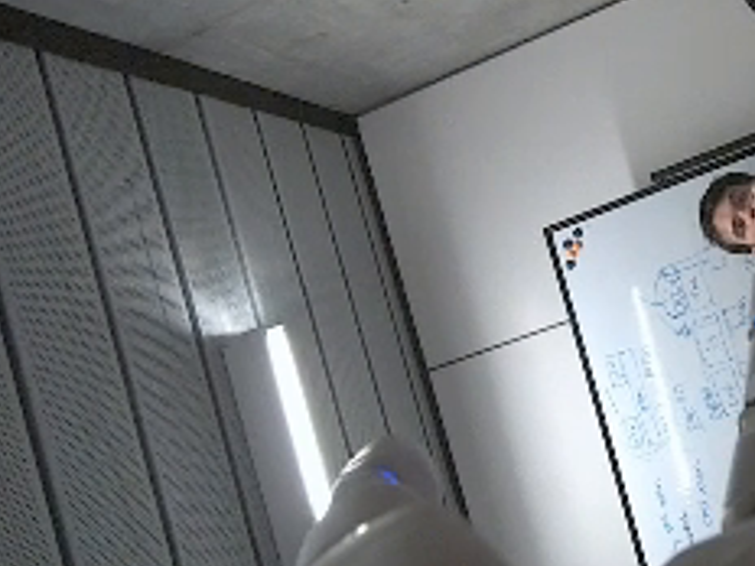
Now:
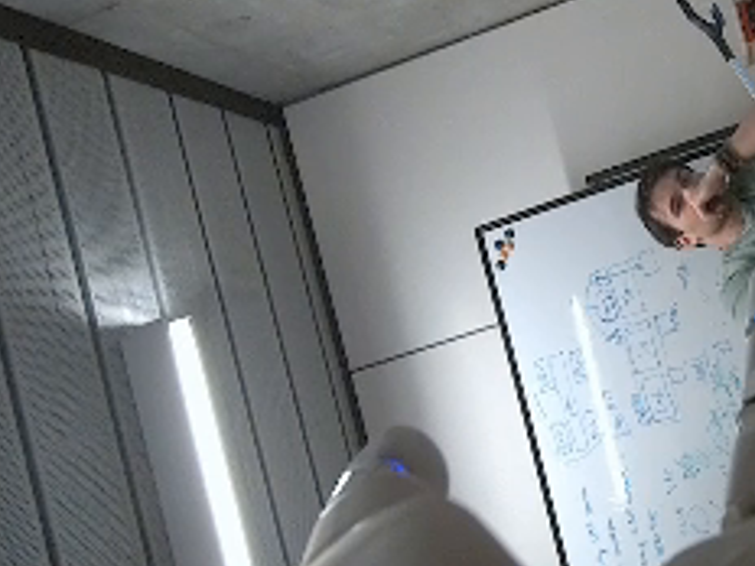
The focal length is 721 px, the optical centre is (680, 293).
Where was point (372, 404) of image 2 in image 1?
[449, 402]
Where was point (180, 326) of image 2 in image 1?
[275, 333]
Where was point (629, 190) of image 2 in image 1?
[692, 189]
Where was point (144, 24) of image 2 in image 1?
[231, 46]
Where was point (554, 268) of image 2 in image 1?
[623, 265]
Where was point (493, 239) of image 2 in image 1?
[561, 238]
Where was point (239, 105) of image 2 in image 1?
[316, 118]
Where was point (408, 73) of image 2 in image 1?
[473, 78]
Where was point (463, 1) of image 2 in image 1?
[526, 5]
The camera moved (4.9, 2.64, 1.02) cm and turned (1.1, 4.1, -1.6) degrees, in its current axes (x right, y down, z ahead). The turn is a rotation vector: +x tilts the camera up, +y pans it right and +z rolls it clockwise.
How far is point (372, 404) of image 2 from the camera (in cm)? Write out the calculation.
In image 1: (449, 402)
Lens distortion: small, but non-square pixels can throw off triangulation
Estimated depth ≈ 248.9 cm
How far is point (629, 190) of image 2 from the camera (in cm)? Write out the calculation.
In image 1: (692, 189)
Lens distortion: small, but non-square pixels can throw off triangulation
Estimated depth ≈ 212.3 cm
